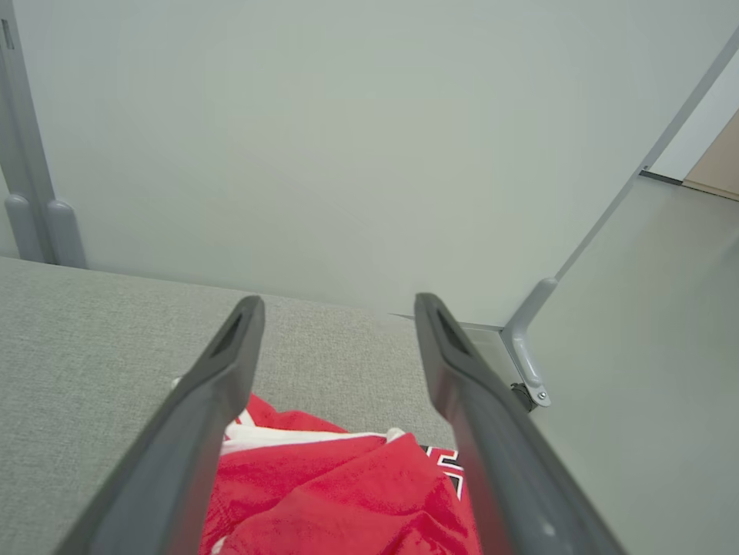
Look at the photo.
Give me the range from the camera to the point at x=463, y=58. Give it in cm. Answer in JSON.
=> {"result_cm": 52.4}
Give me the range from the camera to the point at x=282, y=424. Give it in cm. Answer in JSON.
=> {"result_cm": 24.7}
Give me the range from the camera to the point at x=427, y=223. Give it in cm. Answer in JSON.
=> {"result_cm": 69.0}
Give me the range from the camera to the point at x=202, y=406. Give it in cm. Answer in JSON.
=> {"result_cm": 6.9}
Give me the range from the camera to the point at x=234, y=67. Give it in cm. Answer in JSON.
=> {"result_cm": 48.4}
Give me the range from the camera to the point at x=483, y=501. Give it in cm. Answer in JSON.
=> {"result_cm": 6.8}
